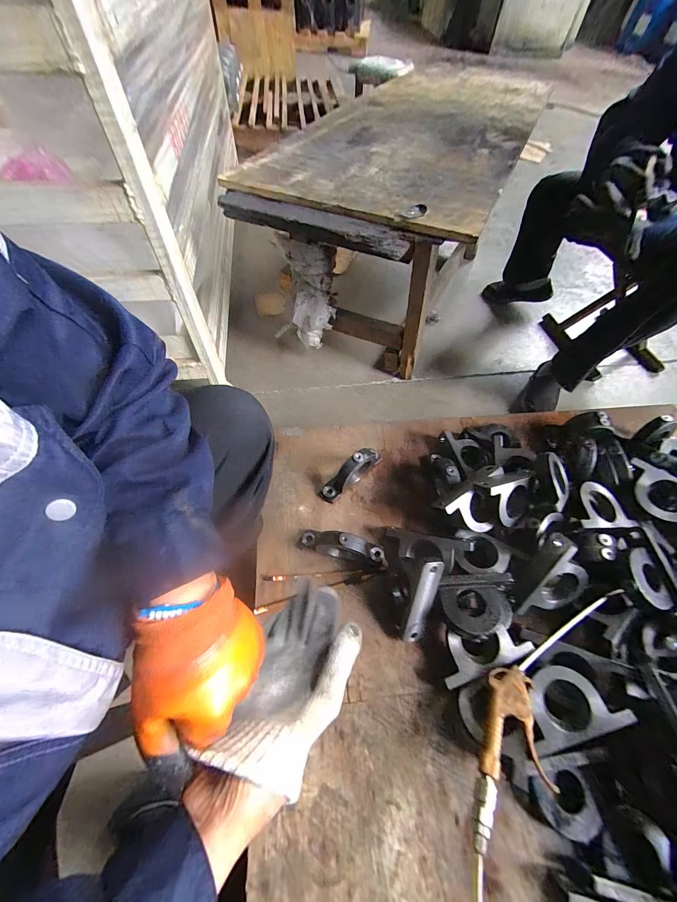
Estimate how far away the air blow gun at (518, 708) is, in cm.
47.3
